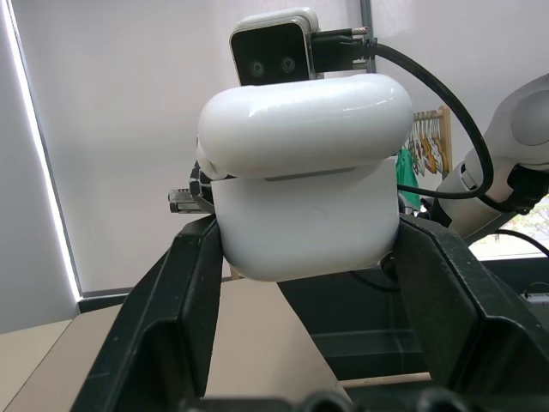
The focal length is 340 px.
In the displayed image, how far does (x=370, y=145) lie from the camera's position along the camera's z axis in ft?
0.250

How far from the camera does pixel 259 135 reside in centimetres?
7.3

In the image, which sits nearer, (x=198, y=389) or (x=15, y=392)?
(x=198, y=389)

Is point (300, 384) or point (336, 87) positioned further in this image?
point (300, 384)

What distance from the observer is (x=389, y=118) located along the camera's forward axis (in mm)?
74

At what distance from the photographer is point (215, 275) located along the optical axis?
9.2cm

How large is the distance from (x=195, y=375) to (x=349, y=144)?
0.059 meters

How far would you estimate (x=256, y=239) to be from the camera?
93 mm

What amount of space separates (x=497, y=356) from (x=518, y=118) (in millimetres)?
253

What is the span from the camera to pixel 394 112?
74mm

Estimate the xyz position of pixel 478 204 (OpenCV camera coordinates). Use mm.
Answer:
(182, -4, 301)

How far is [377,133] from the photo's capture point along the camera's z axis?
2.94 inches

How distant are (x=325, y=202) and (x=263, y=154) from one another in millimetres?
26

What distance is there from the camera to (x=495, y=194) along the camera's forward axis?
288mm

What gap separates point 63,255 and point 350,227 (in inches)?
49.04

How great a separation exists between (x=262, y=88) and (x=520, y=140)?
260 mm

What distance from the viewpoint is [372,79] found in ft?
0.251

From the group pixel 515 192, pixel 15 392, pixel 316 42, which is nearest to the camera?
pixel 316 42

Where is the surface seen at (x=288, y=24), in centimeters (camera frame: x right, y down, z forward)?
(0.7, -9.4, 17.0)

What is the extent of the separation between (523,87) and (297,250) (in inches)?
10.47

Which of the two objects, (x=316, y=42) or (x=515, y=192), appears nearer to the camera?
(x=316, y=42)

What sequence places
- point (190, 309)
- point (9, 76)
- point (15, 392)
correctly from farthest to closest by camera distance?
1. point (9, 76)
2. point (15, 392)
3. point (190, 309)

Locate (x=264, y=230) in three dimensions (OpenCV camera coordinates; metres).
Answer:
(-0.003, 0.006, 0.093)
